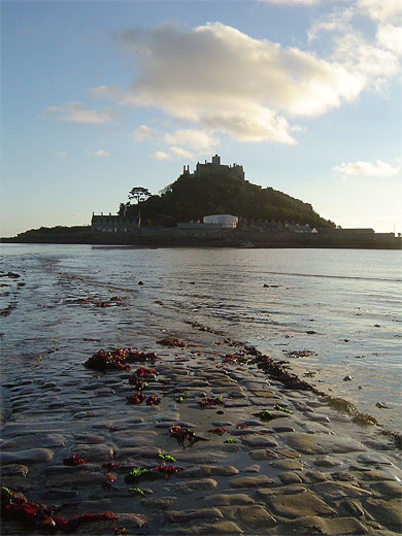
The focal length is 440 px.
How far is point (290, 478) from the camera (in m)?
5.32
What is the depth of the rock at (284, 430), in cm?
680.9
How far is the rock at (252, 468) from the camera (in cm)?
551.6
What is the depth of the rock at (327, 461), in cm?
577.0
